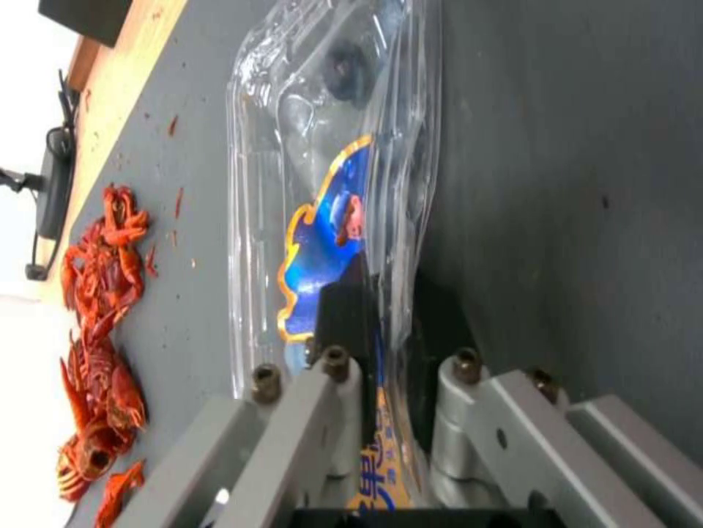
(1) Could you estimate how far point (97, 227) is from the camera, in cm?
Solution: Approximately 34.4 cm
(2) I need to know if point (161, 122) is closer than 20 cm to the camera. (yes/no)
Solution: No
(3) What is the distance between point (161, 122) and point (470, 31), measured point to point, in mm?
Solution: Approximately 298 mm
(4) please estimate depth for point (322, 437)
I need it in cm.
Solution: Approximately 7.5 cm
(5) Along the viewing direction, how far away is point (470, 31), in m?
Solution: Approximately 0.127 m
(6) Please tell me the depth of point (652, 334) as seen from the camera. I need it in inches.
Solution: Approximately 3.4 in
